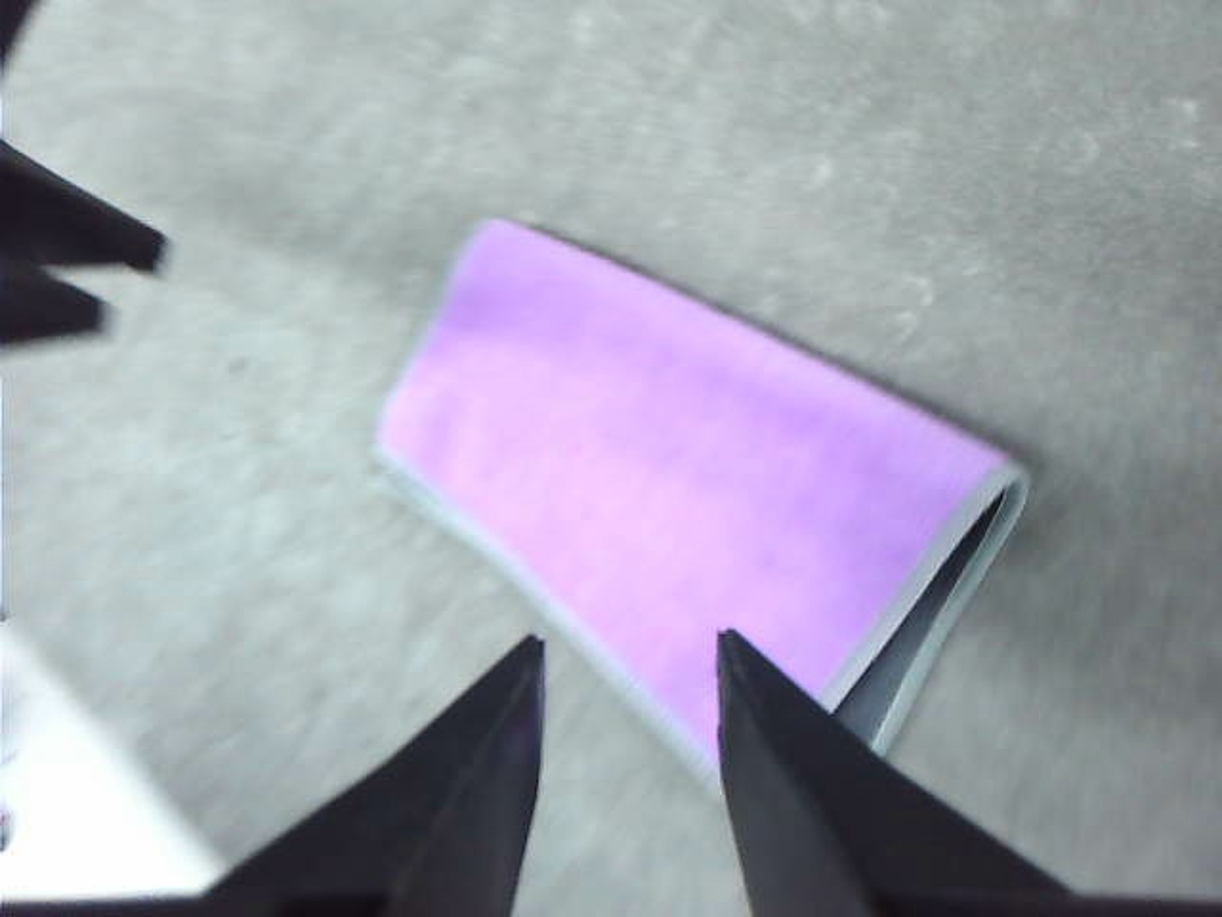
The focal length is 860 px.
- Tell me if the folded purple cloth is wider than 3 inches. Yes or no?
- yes
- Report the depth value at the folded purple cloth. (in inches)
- 11.9 inches
